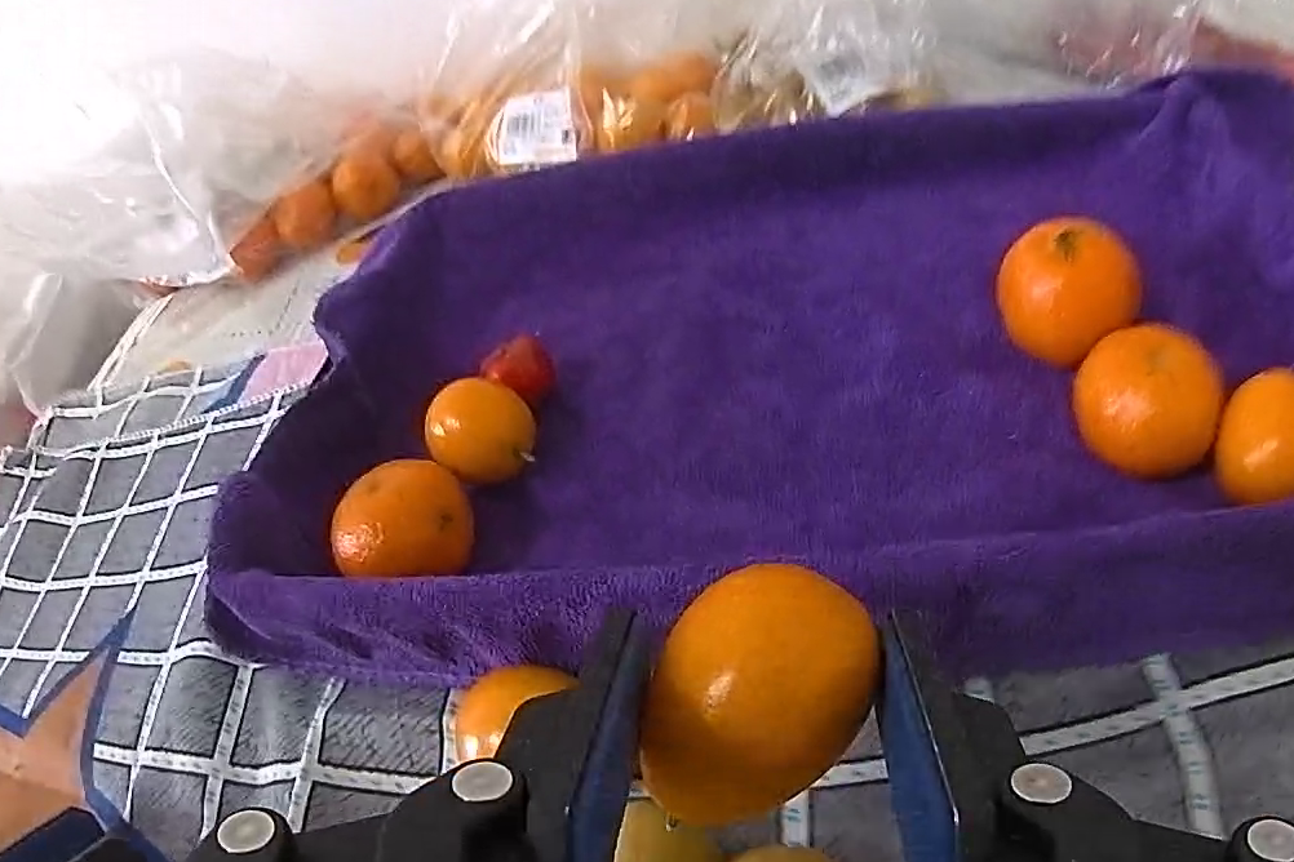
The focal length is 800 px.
Told to pick the object farther left in the photo, which should the robot choose: the orange at <763, 679> or the small red fruit at <521, 364>?
the small red fruit
If the small red fruit at <521, 364> tows the orange at <763, 679> behind it, which way is the pair heading in the image, left or right?
left
If a horizontal line swept up the image from its bottom edge, which would it touch first, the small red fruit at <521, 364> or the orange at <763, 679>?
the orange
If a fog effect that thickens with distance were added to this image, which of the orange at <763, 679> or the small red fruit at <521, 364> would look more washed out?
the small red fruit
